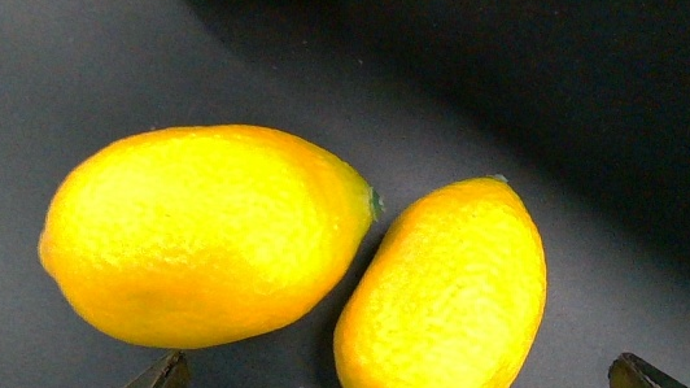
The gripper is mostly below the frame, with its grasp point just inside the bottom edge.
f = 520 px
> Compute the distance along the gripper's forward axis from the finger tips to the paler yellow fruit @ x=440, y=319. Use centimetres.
Roughly 2.6 centimetres.
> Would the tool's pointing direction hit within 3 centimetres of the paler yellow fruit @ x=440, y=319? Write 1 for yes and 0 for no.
1
